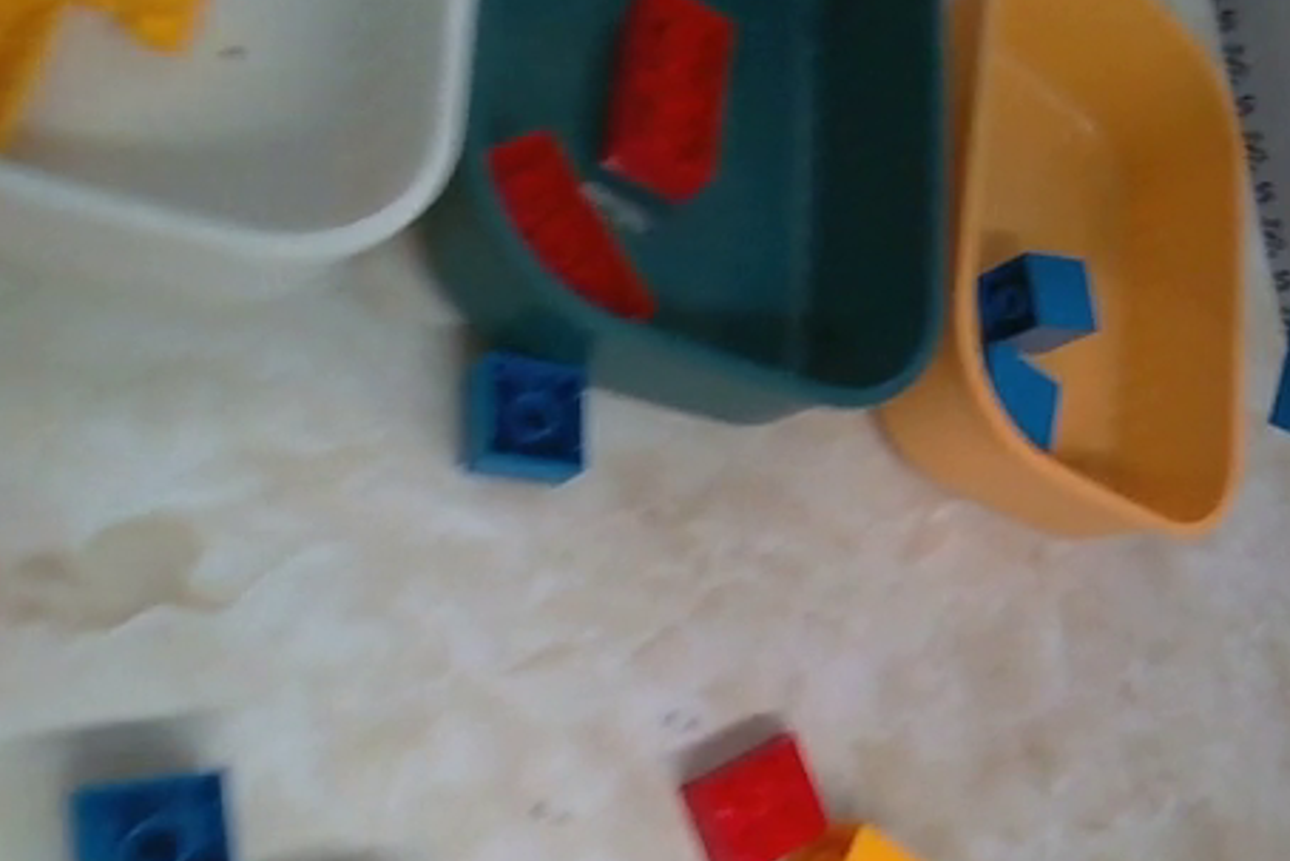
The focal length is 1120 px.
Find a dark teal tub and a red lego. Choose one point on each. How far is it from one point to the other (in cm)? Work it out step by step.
Dark teal tub: at (797, 277), depth ≈ 41.9 cm
Red lego: at (677, 49), depth ≈ 37.7 cm
Difference in the image plane ≈ 7.7 cm
Depth difference = 41.9 − 37.7 = 4.2 cm
Distance = √(difference in the image plane² + depth difference²) = √(7.7² + 4.2²) = 8.8 cm
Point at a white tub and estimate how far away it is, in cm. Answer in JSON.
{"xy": [234, 166], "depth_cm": 30.4}
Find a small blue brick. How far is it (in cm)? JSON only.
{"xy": [152, 839], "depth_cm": 25.3}
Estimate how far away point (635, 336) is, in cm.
30.0
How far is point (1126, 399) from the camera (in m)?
0.515
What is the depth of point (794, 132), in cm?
43.2
